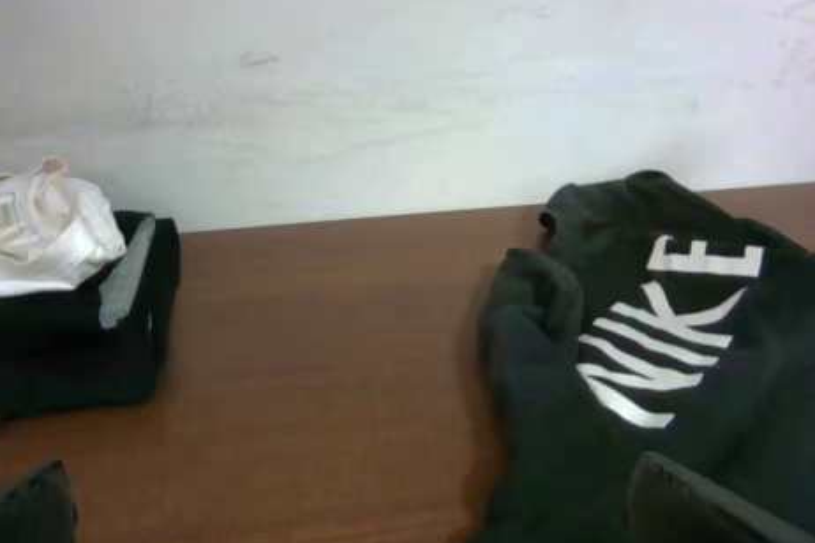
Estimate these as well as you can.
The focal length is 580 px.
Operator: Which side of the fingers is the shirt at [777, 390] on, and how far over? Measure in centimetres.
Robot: 26.3 right
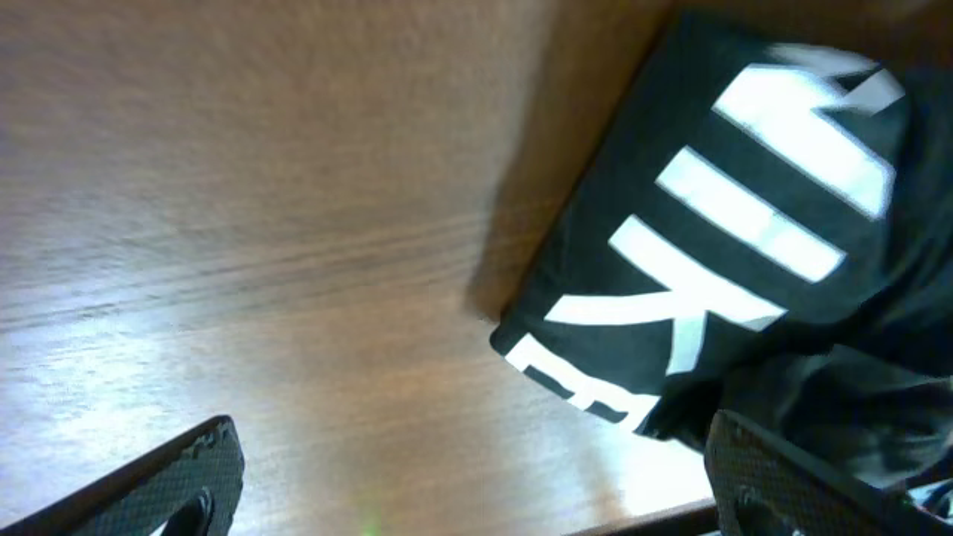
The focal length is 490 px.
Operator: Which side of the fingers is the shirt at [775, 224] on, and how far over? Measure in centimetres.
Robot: 10.6 right
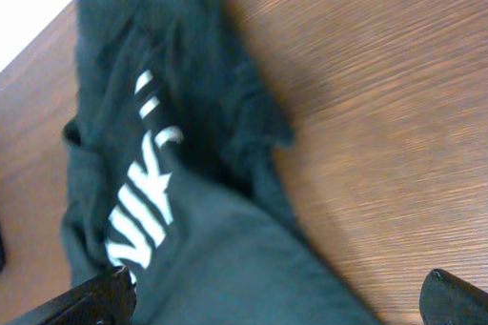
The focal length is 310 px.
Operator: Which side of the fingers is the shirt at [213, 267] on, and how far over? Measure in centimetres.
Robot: 5.9 left
